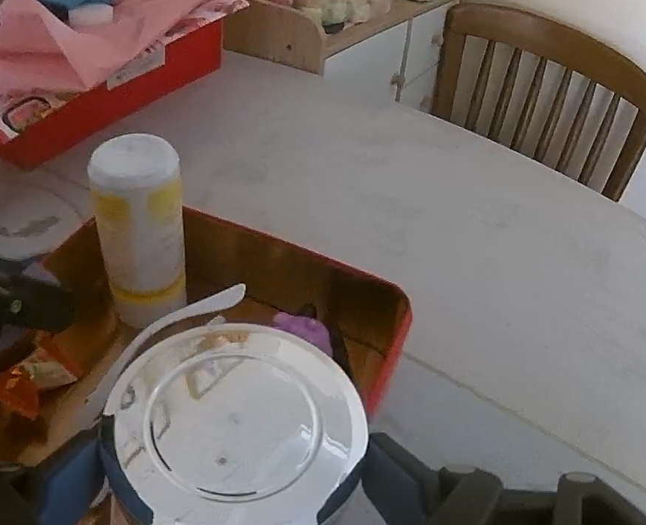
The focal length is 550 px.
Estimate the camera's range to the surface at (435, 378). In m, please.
0.321 m

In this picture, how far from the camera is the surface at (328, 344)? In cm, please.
26.6 cm

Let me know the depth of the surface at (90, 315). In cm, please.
31.1 cm

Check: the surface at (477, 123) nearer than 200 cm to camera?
yep

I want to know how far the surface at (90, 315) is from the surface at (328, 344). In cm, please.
14.9 cm

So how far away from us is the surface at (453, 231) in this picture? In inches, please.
16.9 in

